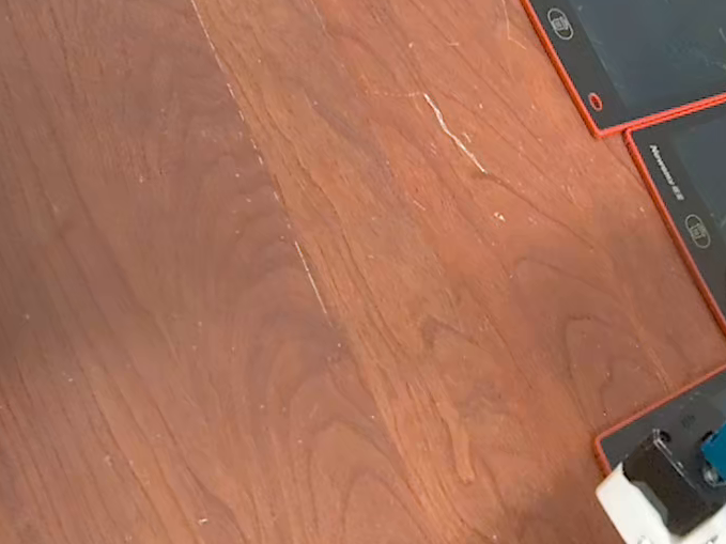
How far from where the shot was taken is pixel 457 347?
349 millimetres

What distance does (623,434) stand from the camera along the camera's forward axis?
1.109 feet

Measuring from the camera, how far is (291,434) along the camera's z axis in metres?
0.329

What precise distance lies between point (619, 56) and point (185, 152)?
0.249 meters

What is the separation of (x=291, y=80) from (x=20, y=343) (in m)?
0.162

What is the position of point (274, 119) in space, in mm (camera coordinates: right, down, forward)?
(-37, -68, 383)

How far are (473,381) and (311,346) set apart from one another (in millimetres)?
75

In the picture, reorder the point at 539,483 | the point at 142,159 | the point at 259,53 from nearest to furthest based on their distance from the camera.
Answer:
1. the point at 539,483
2. the point at 142,159
3. the point at 259,53

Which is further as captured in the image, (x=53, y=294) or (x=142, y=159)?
(x=142, y=159)

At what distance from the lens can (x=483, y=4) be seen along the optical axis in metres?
0.428

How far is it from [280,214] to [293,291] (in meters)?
0.036

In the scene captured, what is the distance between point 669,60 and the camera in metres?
0.432

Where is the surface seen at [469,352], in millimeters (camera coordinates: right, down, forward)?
(52, 37, 349)

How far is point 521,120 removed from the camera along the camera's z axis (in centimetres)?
40.2

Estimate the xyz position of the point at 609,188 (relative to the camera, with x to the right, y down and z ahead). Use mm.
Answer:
(139, -45, 392)

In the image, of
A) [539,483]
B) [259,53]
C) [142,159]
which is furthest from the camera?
[259,53]

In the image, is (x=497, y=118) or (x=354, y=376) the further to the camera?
(x=497, y=118)

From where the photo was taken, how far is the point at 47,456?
1.047 feet

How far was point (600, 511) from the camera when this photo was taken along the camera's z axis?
32.6 cm

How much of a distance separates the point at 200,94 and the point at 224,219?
0.061m

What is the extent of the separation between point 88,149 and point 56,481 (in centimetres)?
13.5

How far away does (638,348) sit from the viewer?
358mm
